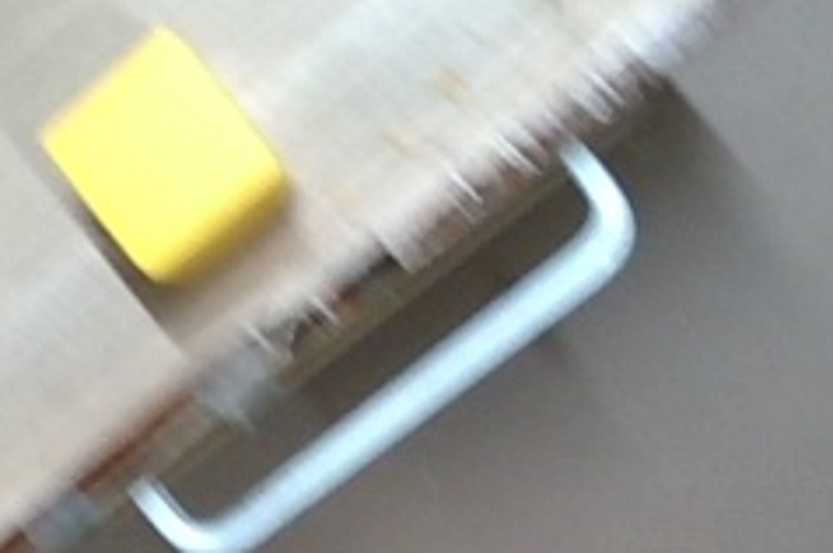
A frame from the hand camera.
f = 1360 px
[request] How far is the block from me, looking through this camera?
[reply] Approx. 14.9 in.
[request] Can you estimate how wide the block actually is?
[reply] Approx. 2.4 in.
